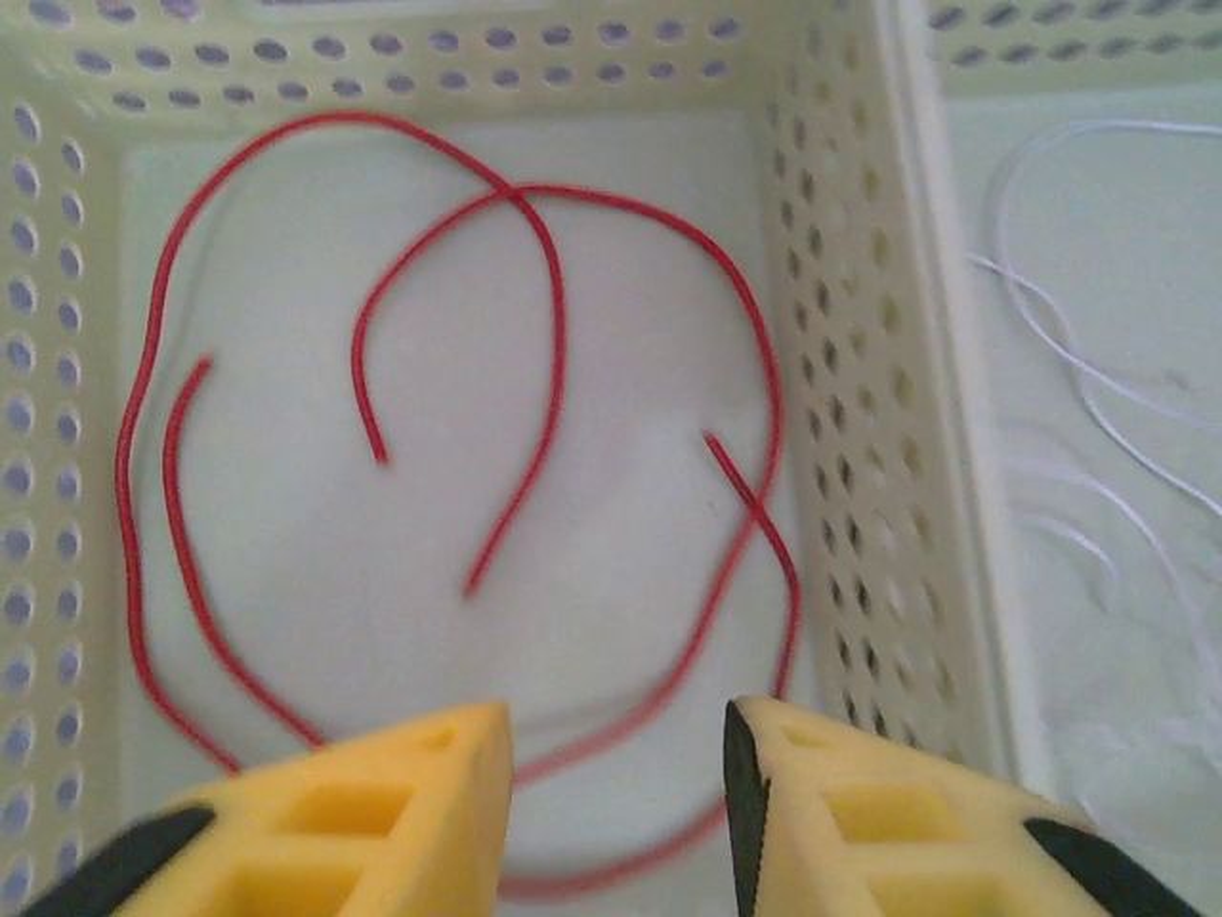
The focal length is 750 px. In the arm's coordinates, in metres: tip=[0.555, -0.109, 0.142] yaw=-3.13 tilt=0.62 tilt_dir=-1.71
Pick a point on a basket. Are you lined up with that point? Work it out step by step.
Basket: at (787, 123)
Where the gripper would land if lowered straight down: (572, 654)
Gap right in the picture ≈ 0.058 m
Gap up in the picture ≈ 0.140 m
Picture right, in the arm's axes = (cos(yaw), sin(yaw)) = (cos(-3.13), sin(-3.13)) = (-1.000, -0.012)
Picture up, in the arm's axes = (-sin(yaw), cos(yaw)) = (0.012, -1.000)
Move = gap right * picture right + gap up * picture up = 0.058 * (-1.000, -0.012) + 0.140 * (0.012, -1.000) = (-0.056, -0.141) m
New position = tip + move = (0.555, -0.109) + (-0.056, -0.141) = (0.499, -0.250) m
Distance to move = sqrt((-0.056)^2 + (-0.141)^2) = 0.152 m
Lined up (within 0.02 m)? 0.152 >= 0.02, so no
